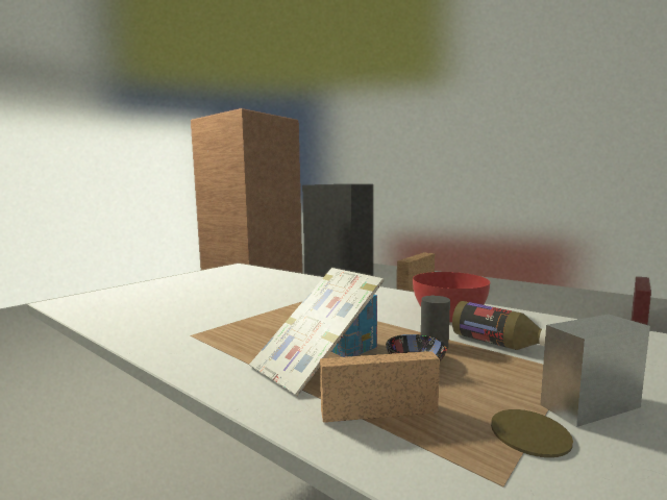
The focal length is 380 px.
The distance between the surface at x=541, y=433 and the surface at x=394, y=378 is 18 cm.
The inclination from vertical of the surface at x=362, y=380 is 0 degrees.
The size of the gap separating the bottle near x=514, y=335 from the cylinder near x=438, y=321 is 3 cm.
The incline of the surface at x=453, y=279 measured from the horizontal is 83 degrees.
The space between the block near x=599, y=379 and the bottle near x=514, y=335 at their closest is 10 cm.
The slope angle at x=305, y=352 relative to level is 36 degrees.
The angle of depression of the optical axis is 9 degrees.
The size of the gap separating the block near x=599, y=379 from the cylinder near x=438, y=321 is 20 cm.
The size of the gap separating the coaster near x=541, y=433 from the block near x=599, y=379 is 2 cm.
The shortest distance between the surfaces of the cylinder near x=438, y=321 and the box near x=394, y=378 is 18 cm.
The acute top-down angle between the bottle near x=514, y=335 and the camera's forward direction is 46 degrees.
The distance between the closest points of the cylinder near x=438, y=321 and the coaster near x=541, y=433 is 20 cm.
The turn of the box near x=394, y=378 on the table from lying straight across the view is 7 degrees.
